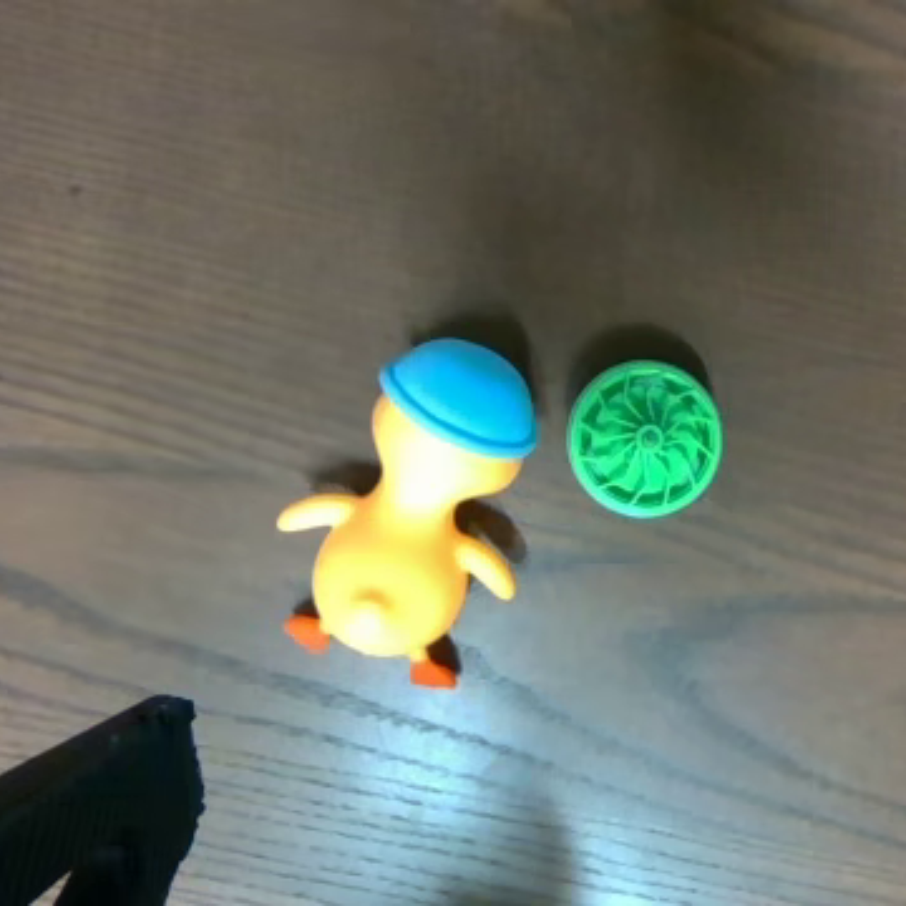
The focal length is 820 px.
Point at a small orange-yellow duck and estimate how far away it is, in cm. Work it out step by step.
Position in the image: (401, 562)
Edges: (341, 640), (515, 372)
Apparent size = sqrt((515 - 341)^2 + (640 - 372)^2) = 320 px
Real size: about 9.9 cm
Depth = focal length * real size / apparent size = 820 * 9.9 / 320 = 25.4 cm
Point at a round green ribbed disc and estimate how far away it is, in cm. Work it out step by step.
Position in the image: (648, 424)
Edges: (644, 361), (644, 517)
Apparent size = 517 - 361 = 156 px
Real size: about 5.2 cm
Depth = focal length * real size / apparent size = 820 * 5.2 / 156 = 27.3 cm
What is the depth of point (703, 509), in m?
0.30
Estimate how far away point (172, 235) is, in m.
0.29
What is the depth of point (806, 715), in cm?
30.0
